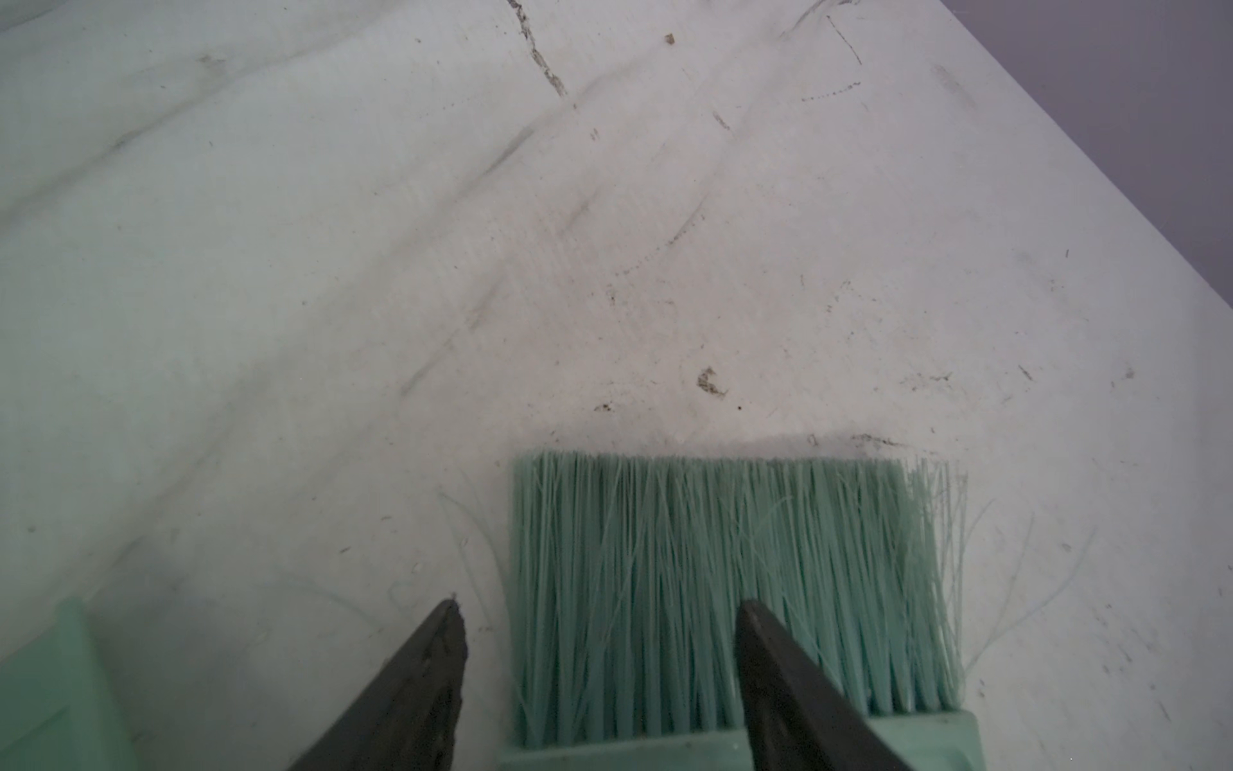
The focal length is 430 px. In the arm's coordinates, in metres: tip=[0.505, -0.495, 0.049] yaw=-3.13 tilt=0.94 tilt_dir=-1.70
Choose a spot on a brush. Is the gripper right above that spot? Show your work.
Brush: at (700, 586)
Going straight down, the gripper lands at: (591, 629)
Error right in the image ≈ 0.029 m
Error up in the image ≈ 0.009 m
Image right, in the arm's axes = (cos(yaw), sin(yaw)) = (cos(-3.13), sin(-3.13)) = (-1.000, -0.012)
Image up, in the arm's axes = (-sin(yaw), cos(yaw)) = (0.012, -1.000)
Move = error right × image right + error up × image up = 0.029 × (-1.000, -0.012) + 0.009 × (0.012, -1.000) = (-0.029, -0.009) m
Goal = tip + move = (0.505, -0.495) + (-0.029, -0.009) = (0.476, -0.504) m
Distance to move = √((-0.029)² + (-0.009)²) = 0.030 m
Lined up (within 0.02 m)? 0.030 ≥ 0.02, so no
